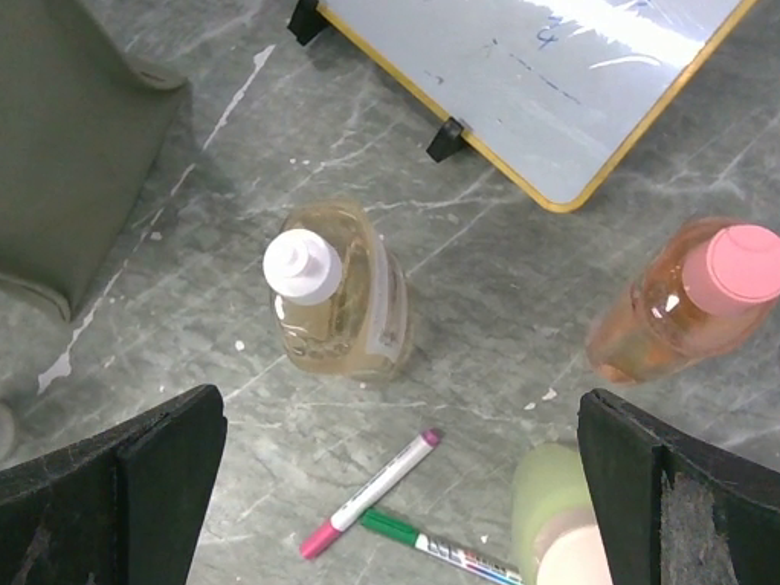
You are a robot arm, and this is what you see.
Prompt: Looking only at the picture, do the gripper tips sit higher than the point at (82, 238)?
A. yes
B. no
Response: B

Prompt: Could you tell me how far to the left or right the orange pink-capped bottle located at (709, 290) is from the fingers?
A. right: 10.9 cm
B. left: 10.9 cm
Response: A

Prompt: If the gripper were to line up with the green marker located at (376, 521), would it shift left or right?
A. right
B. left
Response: B

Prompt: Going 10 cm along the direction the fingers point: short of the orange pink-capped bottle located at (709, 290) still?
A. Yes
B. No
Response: B

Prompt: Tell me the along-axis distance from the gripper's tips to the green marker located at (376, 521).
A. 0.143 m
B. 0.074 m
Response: B

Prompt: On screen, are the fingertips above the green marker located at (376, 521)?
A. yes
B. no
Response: A

